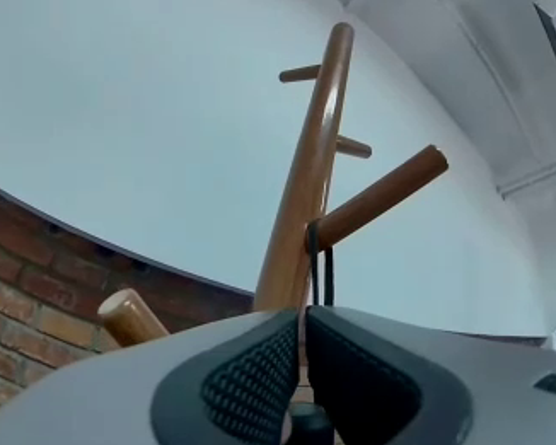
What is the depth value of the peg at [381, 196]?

14.5 centimeters.

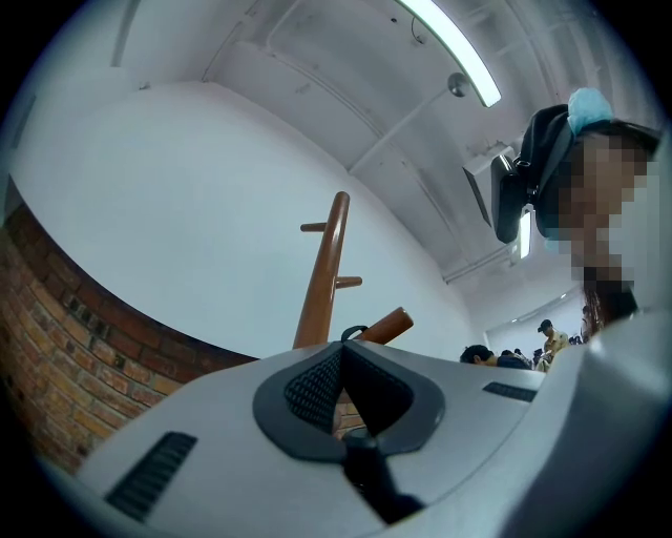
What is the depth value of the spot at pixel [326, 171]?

121.0 centimeters.

